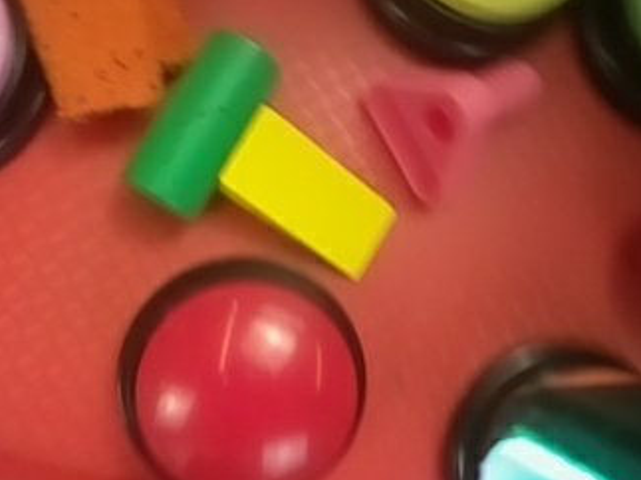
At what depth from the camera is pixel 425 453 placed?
24.2cm

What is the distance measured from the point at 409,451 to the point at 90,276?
5.21 inches

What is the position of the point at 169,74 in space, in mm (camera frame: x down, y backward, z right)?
(-61, -237, -55)

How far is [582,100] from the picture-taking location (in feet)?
0.87

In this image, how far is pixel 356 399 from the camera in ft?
0.71

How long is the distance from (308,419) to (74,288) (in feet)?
0.31

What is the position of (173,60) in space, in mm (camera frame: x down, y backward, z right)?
(-63, -228, -51)

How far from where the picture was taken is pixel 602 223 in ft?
0.86

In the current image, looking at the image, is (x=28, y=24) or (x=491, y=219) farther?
(x=491, y=219)

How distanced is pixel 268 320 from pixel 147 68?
0.09 meters

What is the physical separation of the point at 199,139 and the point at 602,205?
0.524ft

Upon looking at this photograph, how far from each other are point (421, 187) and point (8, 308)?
0.504 ft

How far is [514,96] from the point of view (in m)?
0.23

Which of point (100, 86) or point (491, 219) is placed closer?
point (100, 86)

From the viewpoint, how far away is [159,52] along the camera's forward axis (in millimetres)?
225

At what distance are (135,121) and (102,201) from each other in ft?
0.10

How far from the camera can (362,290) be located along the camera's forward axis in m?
0.24

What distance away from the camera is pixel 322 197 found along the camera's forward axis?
0.23 metres

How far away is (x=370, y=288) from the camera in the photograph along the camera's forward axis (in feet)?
0.80

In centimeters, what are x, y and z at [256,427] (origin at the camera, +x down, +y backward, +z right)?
(5.8, -20.1, -1.9)
